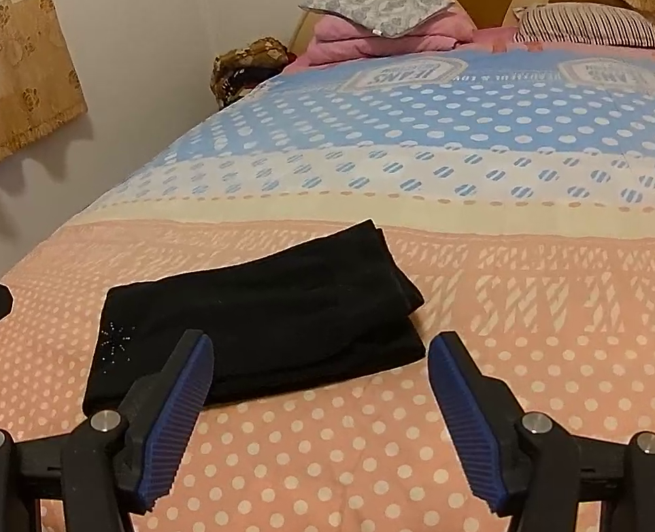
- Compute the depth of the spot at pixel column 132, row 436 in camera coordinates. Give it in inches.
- 2.7 inches.
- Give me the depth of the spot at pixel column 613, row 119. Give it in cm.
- 58.2 centimetres.
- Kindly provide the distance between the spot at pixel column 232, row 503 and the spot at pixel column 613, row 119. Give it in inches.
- 30.7 inches.
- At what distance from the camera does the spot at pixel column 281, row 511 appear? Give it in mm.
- 239 millimetres.
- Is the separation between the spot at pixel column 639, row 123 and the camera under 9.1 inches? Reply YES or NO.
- NO.
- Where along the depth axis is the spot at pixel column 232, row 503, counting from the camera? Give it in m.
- 0.248 metres.
